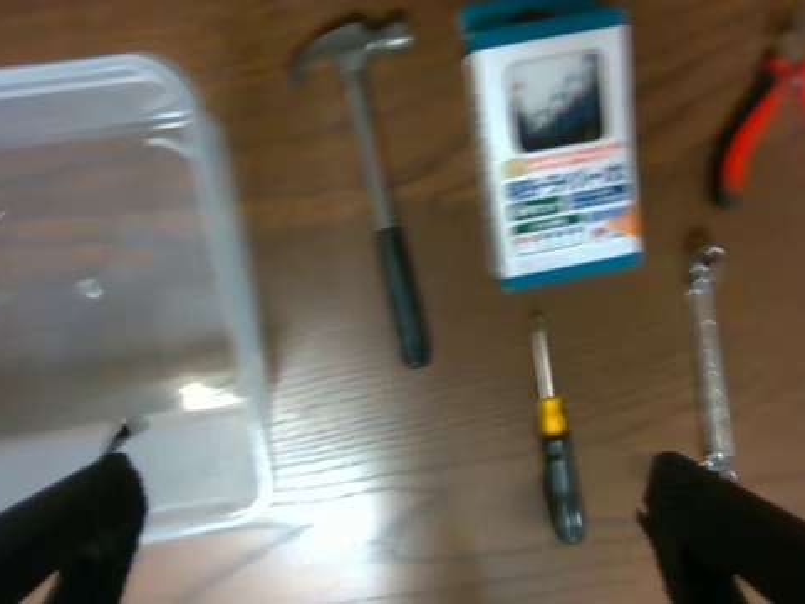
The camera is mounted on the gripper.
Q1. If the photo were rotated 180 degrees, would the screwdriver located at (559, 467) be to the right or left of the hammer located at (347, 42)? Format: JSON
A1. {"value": "left"}

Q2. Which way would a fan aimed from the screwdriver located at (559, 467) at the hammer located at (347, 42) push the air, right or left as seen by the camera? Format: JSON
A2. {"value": "left"}

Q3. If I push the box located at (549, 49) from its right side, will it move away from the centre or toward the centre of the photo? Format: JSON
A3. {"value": "toward the centre"}

